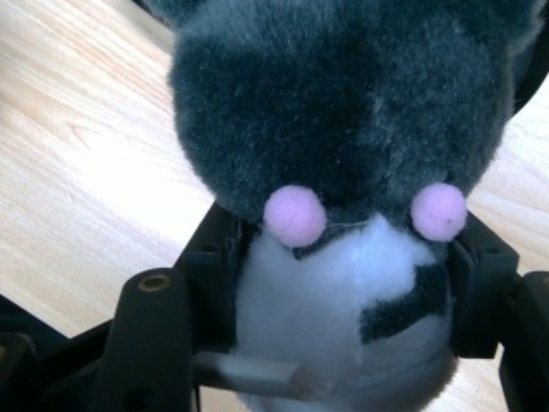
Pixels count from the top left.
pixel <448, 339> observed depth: 7.7 cm.
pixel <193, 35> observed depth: 6.6 cm.
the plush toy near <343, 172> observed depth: 6.7 cm.
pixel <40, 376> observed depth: 6.3 cm.
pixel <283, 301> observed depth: 7.5 cm.
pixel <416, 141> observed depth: 6.5 cm.
